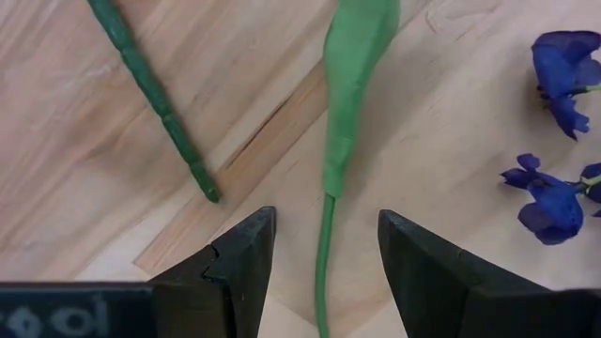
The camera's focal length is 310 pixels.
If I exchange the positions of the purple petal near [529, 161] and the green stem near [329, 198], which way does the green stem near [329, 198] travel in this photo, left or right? Right
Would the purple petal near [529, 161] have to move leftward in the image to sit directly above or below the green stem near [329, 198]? Yes
